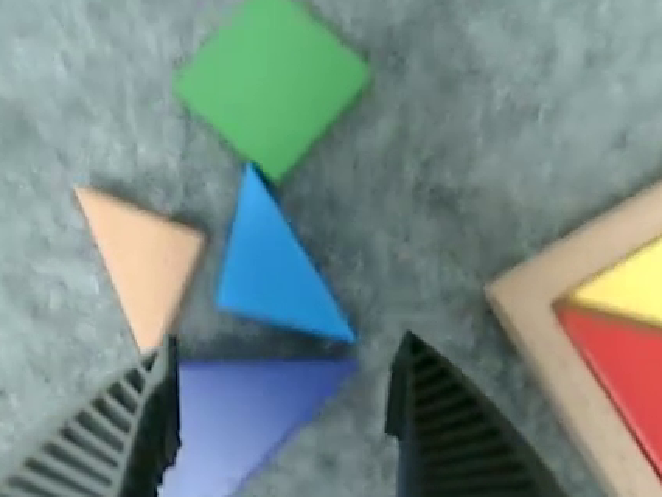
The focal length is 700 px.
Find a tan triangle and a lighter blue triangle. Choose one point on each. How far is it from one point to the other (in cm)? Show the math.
Tan triangle: at (148, 263), depth ≈ 15.1 cm
Lighter blue triangle: at (271, 263), depth ≈ 14.9 cm
Difference across the image ≈ 2.6 cm
Depth difference = 15.1 - 14.9 = 0.2 cm
Straight-line distance = sqrt(difference across the image^2 + depth difference^2) = sqrt(2.6^2 + 0.2^2) = 2.6 cm
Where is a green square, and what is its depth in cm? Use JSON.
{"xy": [271, 78], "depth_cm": 15.1}
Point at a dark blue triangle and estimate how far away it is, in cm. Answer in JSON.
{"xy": [230, 426], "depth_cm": 14.6}
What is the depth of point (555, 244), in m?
0.150
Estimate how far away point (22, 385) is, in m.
0.160
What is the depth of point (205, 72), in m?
0.152
